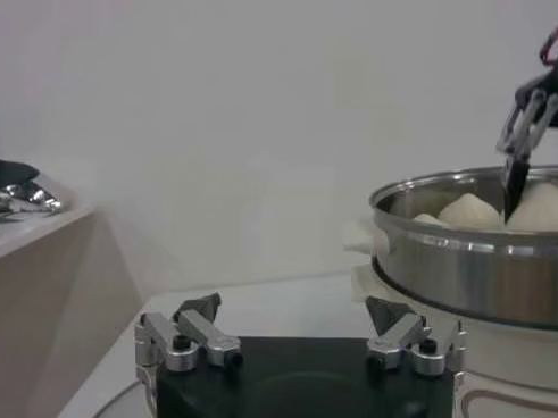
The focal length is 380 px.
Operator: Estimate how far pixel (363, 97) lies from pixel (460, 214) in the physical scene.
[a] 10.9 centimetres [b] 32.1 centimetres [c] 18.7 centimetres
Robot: b
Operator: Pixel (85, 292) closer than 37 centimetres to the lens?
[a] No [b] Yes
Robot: a
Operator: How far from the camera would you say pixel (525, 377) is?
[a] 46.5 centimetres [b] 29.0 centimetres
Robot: b
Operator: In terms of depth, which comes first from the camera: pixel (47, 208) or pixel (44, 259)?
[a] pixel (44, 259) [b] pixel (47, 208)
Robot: b
